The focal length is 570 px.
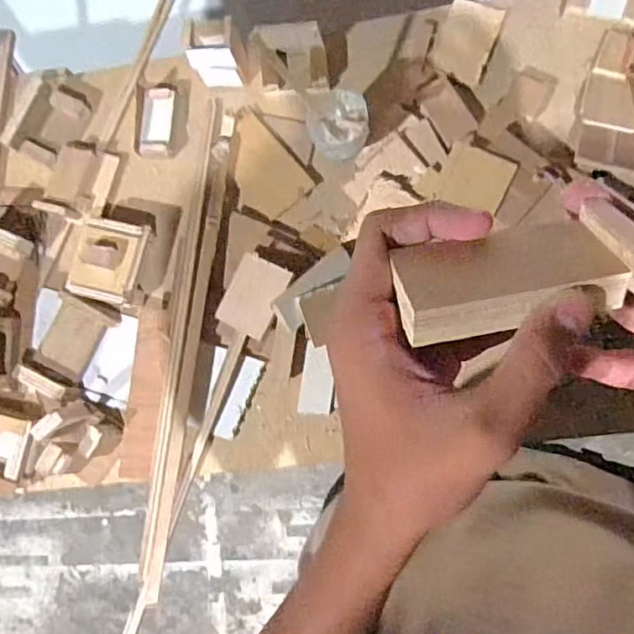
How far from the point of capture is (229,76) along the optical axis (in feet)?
2.242

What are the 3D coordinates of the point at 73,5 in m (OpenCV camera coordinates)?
(-0.507, -0.648, 1.202)

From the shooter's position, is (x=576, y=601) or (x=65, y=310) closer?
(x=576, y=601)

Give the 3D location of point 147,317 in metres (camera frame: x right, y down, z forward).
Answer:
(-0.206, 0.000, 0.696)

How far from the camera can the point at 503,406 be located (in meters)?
0.201

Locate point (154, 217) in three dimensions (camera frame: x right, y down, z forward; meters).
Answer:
(-0.202, -0.125, 0.717)

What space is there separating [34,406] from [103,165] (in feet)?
1.028

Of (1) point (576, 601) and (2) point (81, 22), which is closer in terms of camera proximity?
(1) point (576, 601)

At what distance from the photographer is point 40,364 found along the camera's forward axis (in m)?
0.679

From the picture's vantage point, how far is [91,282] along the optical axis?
0.671 meters

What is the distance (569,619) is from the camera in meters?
0.268

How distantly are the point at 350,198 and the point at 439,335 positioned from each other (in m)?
0.487

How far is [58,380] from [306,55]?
0.484 m

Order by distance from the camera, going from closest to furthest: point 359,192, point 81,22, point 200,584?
point 359,192, point 81,22, point 200,584

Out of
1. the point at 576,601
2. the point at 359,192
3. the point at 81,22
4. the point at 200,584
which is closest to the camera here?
the point at 576,601

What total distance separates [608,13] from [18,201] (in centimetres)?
74.1

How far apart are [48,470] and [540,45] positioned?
0.742 metres

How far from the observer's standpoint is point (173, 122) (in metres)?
0.714

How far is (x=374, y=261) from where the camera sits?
235 mm

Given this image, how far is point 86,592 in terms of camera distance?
153.6 cm

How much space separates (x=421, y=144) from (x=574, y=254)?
47.3 centimetres

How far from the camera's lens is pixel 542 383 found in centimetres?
20.2

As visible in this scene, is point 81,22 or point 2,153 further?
point 81,22
